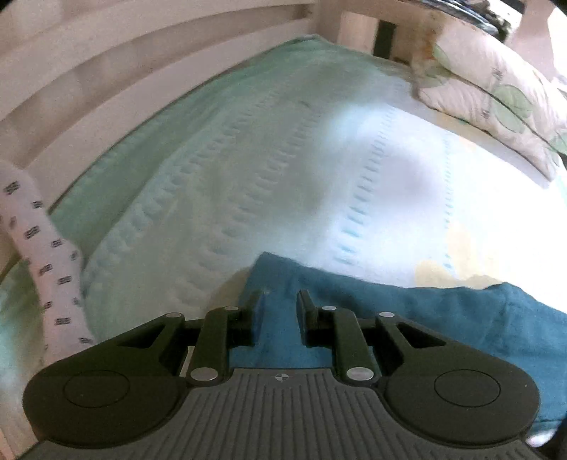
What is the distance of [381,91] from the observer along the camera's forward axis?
0.668 meters

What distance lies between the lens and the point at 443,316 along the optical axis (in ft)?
0.911

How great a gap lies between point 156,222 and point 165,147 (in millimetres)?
180

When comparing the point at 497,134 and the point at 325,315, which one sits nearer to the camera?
the point at 325,315

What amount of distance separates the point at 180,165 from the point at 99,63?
24.3 cm

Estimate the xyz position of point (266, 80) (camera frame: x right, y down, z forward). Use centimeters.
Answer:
(-4.0, -43.1, 63.3)

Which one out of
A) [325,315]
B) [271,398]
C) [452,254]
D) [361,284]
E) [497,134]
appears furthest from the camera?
[497,134]

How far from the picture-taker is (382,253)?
357 mm

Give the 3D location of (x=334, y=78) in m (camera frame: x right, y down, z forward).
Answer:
(0.159, -0.479, 0.683)

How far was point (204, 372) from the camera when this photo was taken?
6.2 centimetres

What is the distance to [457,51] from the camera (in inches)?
18.00

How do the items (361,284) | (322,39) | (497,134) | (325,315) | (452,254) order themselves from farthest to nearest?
1. (322,39)
2. (497,134)
3. (452,254)
4. (361,284)
5. (325,315)

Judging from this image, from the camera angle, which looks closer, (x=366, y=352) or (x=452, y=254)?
(x=366, y=352)

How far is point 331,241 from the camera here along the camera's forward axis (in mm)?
363

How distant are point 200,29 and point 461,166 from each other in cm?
66.4

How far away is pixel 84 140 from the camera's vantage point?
339mm

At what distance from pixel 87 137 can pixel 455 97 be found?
0.895 metres

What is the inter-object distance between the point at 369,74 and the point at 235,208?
714 millimetres

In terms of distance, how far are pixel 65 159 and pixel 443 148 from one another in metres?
0.773

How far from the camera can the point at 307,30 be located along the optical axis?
0.852 m

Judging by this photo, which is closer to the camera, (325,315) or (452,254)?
(325,315)

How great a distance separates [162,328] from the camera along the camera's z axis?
0.084 metres

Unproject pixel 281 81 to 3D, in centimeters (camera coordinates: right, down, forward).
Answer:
(0.1, -42.7, 63.7)
